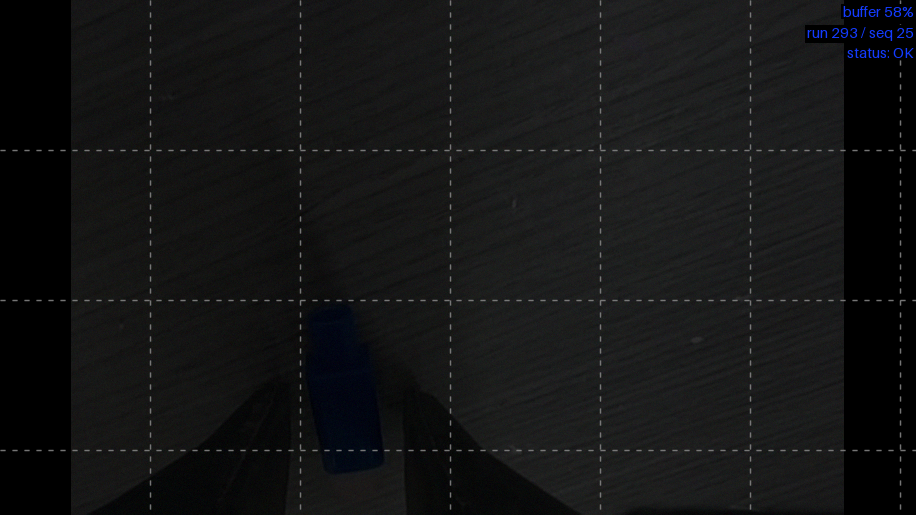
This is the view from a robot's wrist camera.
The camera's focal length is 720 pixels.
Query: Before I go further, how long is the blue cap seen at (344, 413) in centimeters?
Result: 3.4 centimeters
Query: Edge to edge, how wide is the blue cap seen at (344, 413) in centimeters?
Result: 1.3 centimeters
